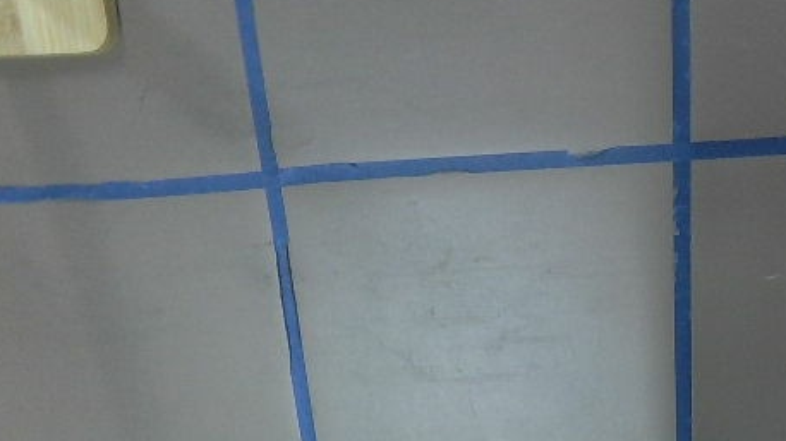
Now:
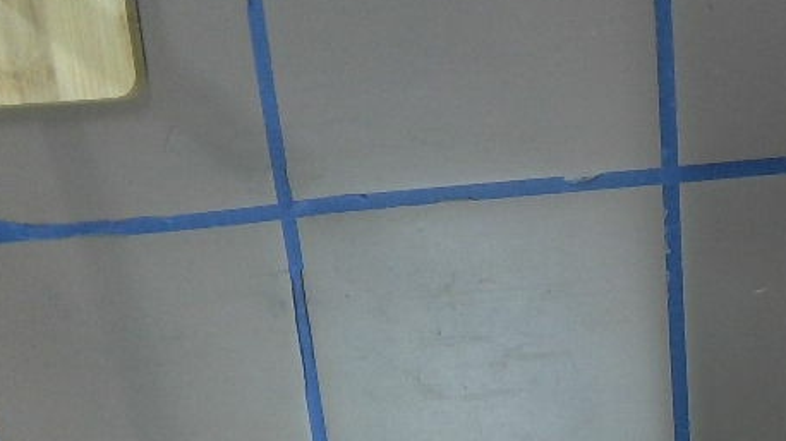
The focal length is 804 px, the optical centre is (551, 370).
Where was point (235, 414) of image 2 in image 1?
[216, 392]
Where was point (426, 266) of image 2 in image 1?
[419, 242]
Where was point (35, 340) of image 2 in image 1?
[3, 310]
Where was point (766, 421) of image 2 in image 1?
[772, 413]
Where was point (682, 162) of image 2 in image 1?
[694, 138]
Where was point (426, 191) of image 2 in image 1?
[420, 162]
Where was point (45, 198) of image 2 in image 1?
[12, 159]
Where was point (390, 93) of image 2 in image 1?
[383, 55]
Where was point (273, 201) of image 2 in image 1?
[257, 168]
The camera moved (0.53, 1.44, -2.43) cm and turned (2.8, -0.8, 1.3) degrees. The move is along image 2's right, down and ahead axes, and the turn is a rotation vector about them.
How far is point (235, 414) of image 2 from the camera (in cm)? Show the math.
Match in image 1: (216, 392)
Lens distortion: small
Without the rotation = (216, 392) rotated by (-2.8, 0.8, -1.3) degrees = (229, 439)
Disparity in y = 439 - 414 = 25 px
Pixels from centre = 439 - 370 = 69 px
Depth = (focal length * move down - pixels from centre * move ahead) / disparity = (804 * 1.44 - 69 * (-2.43)) / 25 = (1157.76 - (-167.67)) / 25 = 1325.43 / 25 = 53.0 cm
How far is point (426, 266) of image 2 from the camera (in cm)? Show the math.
Match in image 1: (419, 242)
Lens distortion: small
Without the rotation = (419, 242) rotated by (-2.8, 0.8, -1.3) degrees = (429, 285)
Disparity in y = 285 - 266 = 19 px
Pixels from centre = 285 - 370 = -85 px
Depth = (focal length * move down - pixels from centre * move ahead) / disparity = (804 * 1.44 - (-85) * (-2.43)) / 19 = (1157.76 - 206.55) / 19 = 951.21 / 19 = 50.1 cm
